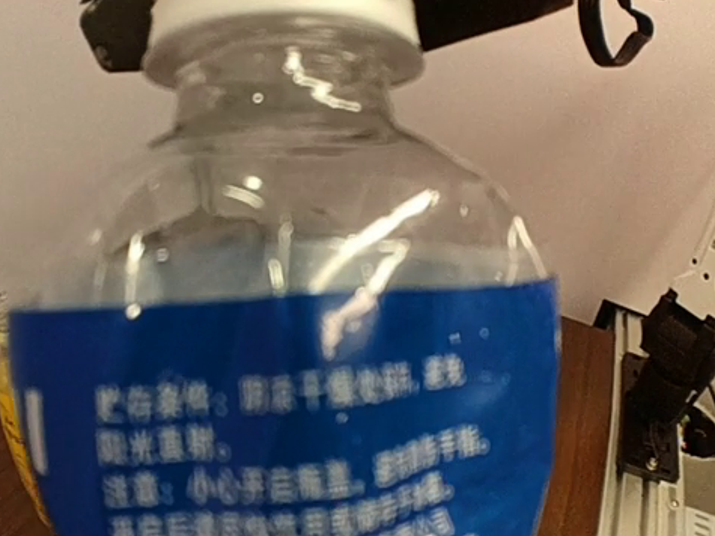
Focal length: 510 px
### Depth reading at point (672, 335), in centimeters? Number only.
41

### camera to point (560, 484) longer than camera to point (553, 243)? Reply YES or NO.
NO

### how much behind point (238, 82) is point (709, 187)
(in centimeters) Number only.
50

### Estimate how far from the lens point (39, 65) is. (in centimeters) Number only.
52

### Say the depth of point (697, 0). (in centimeters) Number only.
46

